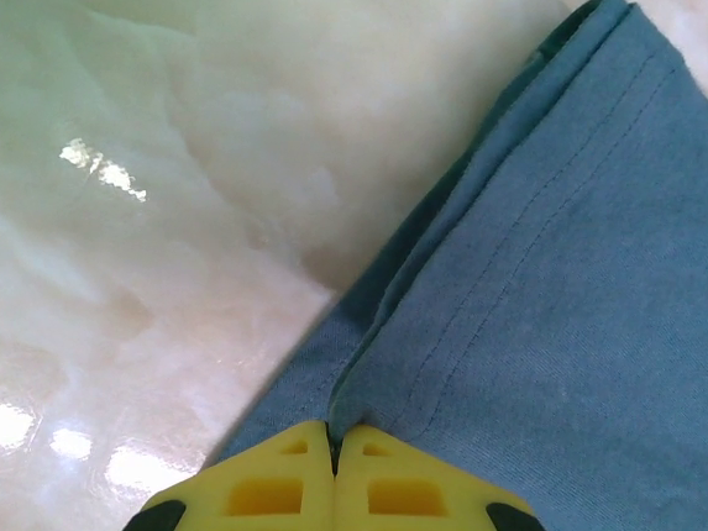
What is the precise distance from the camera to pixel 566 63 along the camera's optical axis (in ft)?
0.44

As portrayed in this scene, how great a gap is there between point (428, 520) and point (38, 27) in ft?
0.40

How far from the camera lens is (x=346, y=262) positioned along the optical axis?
133 millimetres

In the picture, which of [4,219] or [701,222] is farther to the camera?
[701,222]

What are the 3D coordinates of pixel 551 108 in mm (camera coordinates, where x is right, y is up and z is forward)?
(54, 43, 134)

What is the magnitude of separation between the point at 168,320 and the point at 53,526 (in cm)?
6.4

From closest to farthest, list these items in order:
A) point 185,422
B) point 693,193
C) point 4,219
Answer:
point 4,219
point 185,422
point 693,193

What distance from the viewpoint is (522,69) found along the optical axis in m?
0.14

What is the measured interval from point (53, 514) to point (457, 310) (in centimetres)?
12.1

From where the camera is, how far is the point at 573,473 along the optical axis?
0.16m

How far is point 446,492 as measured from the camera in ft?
0.22

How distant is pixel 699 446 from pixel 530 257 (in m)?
0.10

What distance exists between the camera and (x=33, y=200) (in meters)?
0.11

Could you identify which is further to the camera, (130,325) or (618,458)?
(618,458)

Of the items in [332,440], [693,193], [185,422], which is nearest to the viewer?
[332,440]

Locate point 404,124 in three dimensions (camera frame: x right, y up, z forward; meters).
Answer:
(0.013, 0.038, 0.131)

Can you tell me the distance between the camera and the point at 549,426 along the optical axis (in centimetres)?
15.6

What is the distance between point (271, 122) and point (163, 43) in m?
0.03

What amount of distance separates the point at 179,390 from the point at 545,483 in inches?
4.66

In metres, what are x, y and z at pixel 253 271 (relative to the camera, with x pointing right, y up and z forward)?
(-0.026, -0.001, 0.126)

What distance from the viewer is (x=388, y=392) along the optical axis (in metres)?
0.13

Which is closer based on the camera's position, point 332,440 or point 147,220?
point 332,440

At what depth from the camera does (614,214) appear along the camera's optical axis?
0.15 meters
